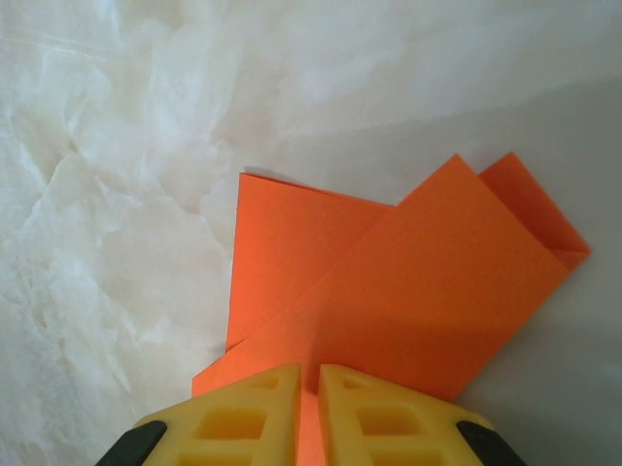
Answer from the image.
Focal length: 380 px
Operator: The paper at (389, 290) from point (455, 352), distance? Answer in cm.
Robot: 1.6 cm
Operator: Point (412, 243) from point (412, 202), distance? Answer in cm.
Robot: 0.7 cm
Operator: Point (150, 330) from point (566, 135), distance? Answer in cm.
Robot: 13.3 cm
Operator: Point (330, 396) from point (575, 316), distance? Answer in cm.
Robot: 4.5 cm
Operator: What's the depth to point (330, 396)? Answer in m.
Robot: 0.073 m
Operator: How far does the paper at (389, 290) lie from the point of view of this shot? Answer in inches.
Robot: 2.9 in
